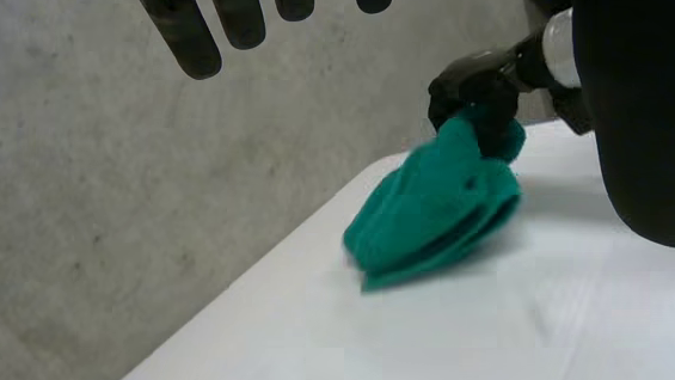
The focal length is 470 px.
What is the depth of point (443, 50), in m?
1.213
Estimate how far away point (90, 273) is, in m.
0.591
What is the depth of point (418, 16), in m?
1.150
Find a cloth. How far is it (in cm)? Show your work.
Pixel: (449, 196)
Opposite edges: (363, 273), (522, 130)
Size in the image = √((522 - 363)² + (273 - 130)²) = 214 px
Physical size ≈ 24.2 cm
Depth = focal length · physical size / size in the image = 470 · 24.2 / 214 = 53.1 cm
